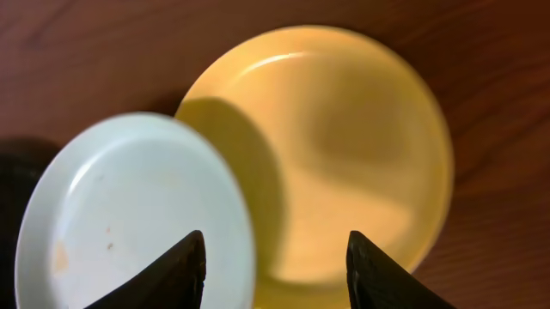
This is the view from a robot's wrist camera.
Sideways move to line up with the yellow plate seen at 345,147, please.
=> Right 4.9 cm.
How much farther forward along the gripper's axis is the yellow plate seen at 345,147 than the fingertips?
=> 10.6 cm.
